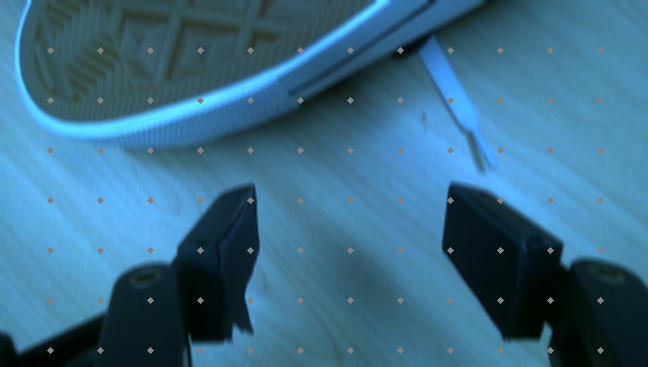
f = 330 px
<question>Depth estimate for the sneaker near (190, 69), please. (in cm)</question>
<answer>9.9 cm</answer>
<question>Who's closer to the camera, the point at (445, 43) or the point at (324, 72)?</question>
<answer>the point at (324, 72)</answer>
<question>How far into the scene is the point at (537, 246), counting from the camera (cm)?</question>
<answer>6.5 cm</answer>
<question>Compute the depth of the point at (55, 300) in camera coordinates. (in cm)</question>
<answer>13.3 cm</answer>
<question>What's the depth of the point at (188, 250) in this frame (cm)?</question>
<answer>6.7 cm</answer>
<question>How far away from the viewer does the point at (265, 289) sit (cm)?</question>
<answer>13.6 cm</answer>
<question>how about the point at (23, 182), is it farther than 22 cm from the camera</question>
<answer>no</answer>
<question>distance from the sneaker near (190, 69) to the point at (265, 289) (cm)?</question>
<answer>8.7 cm</answer>
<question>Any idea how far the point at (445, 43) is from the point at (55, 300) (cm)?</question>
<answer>20.5 cm</answer>
